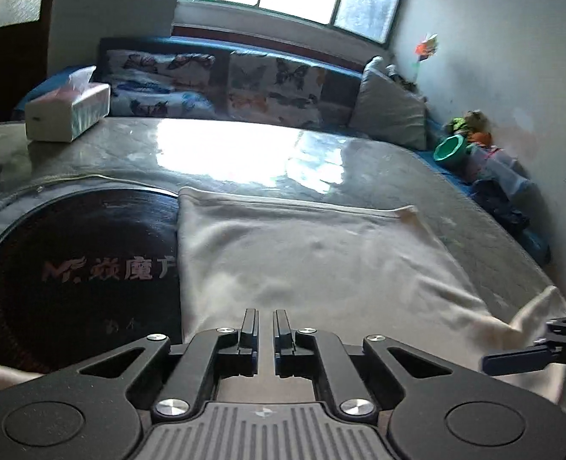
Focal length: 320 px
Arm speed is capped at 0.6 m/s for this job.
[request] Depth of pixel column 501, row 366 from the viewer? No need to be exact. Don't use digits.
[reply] Seventeen centimetres
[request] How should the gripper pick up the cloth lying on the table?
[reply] Pinch a raised fold or edge of the fabric gently and lift it slowly so it doesn't drag other things along.
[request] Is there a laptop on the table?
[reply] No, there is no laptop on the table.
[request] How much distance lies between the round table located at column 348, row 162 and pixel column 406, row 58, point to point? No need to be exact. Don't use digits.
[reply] Two hundred sixty-seven centimetres
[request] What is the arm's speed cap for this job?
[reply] 0.6 m/s
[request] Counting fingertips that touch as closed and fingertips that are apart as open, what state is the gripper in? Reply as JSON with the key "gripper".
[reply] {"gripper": "open"}
